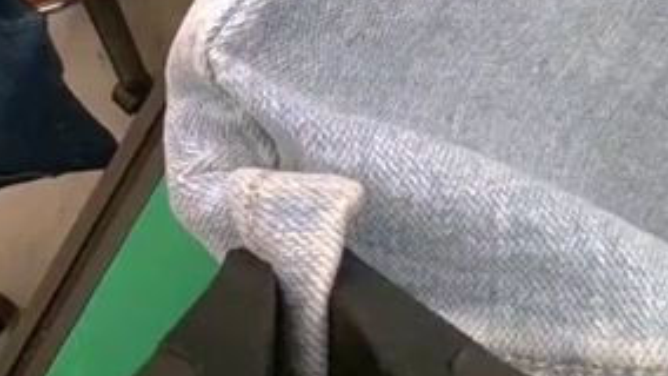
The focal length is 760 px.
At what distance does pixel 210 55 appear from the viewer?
12.0cm

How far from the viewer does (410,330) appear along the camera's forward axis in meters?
0.082

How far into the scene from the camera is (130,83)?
0.999 metres

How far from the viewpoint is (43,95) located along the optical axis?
546mm

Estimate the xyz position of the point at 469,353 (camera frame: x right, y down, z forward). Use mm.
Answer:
(13, 16, 77)

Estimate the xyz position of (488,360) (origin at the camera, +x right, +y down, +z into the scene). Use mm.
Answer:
(14, 16, 76)

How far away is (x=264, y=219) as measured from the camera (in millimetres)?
101

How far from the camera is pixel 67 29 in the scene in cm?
103.4

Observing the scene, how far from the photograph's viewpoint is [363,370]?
79mm

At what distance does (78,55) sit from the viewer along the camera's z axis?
3.394ft

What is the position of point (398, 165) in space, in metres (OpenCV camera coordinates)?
(0.009, -0.003, 0.118)

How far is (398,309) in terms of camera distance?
8.7 centimetres
